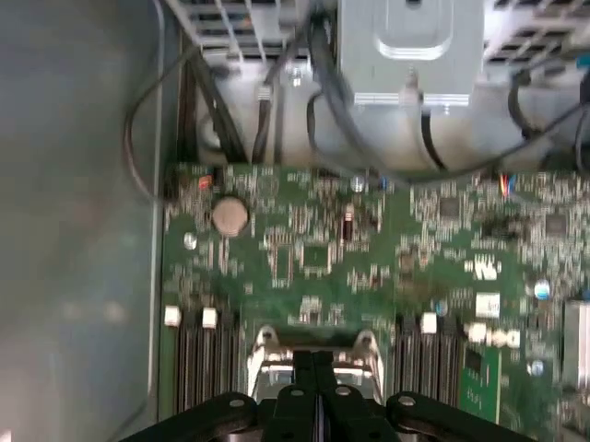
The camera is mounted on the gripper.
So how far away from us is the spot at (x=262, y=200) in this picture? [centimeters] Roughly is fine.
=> Approximately 21 cm.
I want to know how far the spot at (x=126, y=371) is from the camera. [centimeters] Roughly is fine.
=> Approximately 18 cm.
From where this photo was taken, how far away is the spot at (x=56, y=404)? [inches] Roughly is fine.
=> Approximately 5 in.
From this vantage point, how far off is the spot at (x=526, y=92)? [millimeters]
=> Approximately 215 mm.
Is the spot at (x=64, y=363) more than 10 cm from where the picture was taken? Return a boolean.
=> True
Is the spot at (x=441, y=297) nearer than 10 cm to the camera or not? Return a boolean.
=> False
